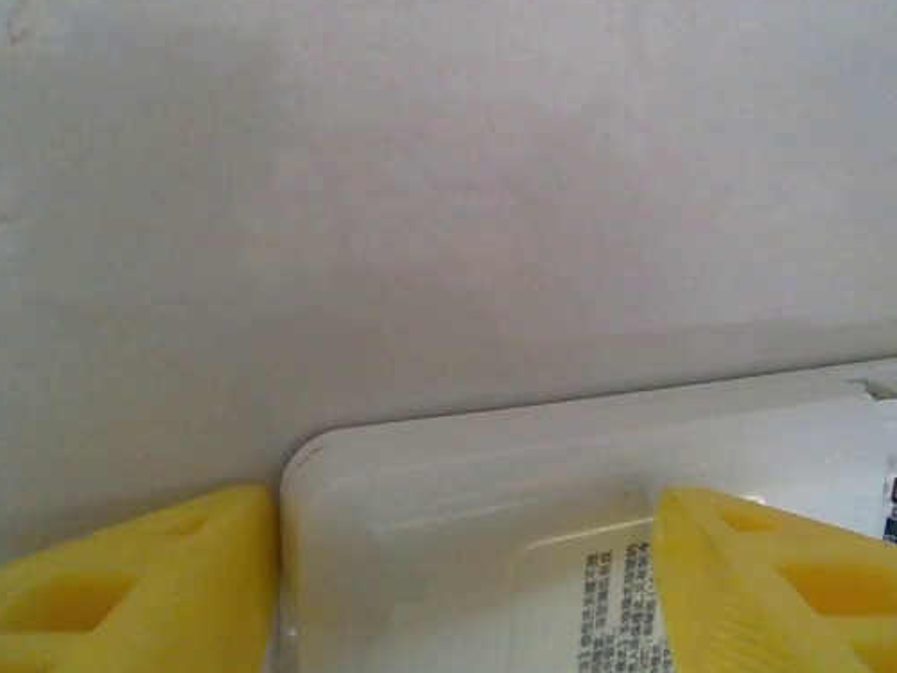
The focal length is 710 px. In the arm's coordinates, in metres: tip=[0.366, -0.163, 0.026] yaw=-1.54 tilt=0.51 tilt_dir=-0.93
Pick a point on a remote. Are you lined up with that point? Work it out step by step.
Remote: pixel (470, 478)
Spot straight below the gripper: (464, 523)
Error right in the picture ≈ -0.001 m
Error up in the picture ≈ 0.009 m
Picture right, in the arm's axes = (cos(yaw), sin(yaw)) = (cos(-1.54), sin(-1.54)) = (0.031, -1.000)
Picture up, in the arm's axes = (-sin(yaw), cos(yaw)) = (1.000, 0.031)
Move = error right × picture right + error up × picture up = -0.001 × (0.031, -1.000) + 0.009 × (1.000, 0.031) = (0.009, 0.001) m
Goal = tip + move = (0.366, -0.163) + (0.009, 0.001) = (0.375, -0.162) m
Length of the move = √(0.009² + 0.001²) = 0.009 m
Lined up (within 0.02 m)? 0.009 < 0.02, so yes
